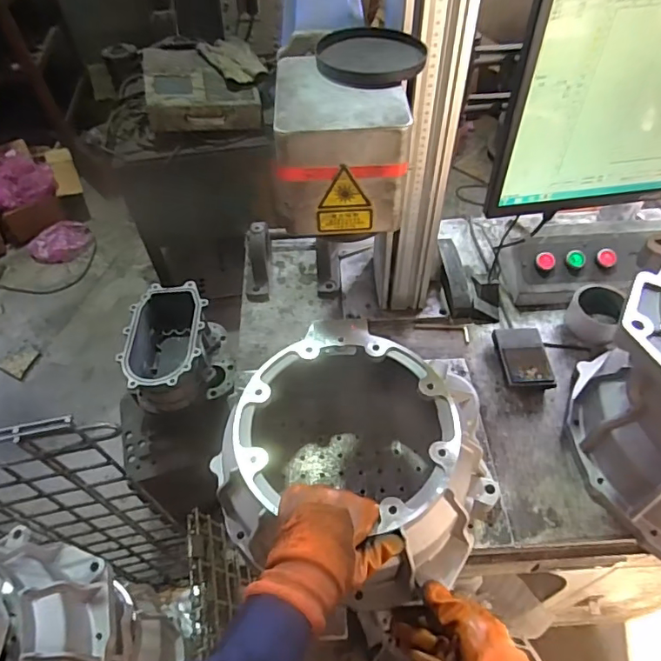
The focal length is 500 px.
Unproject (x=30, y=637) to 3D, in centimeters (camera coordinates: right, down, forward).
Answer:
(-32.1, 32.8, 53.7)

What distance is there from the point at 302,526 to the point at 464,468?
0.652 feet

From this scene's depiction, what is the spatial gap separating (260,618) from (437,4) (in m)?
0.56

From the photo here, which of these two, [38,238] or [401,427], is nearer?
[401,427]

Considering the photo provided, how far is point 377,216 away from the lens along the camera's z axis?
406 mm

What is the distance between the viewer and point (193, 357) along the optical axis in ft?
3.37

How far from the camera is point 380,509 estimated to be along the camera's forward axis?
19.50 inches

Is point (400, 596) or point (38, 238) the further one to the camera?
point (38, 238)

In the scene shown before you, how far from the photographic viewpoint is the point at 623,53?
19.91 inches

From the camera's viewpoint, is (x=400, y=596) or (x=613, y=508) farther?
(x=613, y=508)

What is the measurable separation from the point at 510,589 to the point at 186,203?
4.885ft

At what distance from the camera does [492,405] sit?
2.353 feet

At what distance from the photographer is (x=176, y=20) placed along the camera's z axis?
7.574 ft

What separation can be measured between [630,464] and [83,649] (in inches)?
26.92

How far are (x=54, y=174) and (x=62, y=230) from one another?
0.24 meters

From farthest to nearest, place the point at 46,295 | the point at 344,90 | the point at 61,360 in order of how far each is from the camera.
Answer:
the point at 46,295
the point at 61,360
the point at 344,90

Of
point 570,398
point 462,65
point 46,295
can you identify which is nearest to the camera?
point 462,65

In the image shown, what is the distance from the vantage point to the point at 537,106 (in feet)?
1.77

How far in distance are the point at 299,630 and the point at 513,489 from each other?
0.36m

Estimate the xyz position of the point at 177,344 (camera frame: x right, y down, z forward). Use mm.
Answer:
(-367, 34, 1207)

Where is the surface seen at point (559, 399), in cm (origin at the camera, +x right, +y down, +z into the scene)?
(32.6, 9.8, 71.5)

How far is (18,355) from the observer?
68.87 inches

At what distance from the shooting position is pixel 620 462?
0.60m
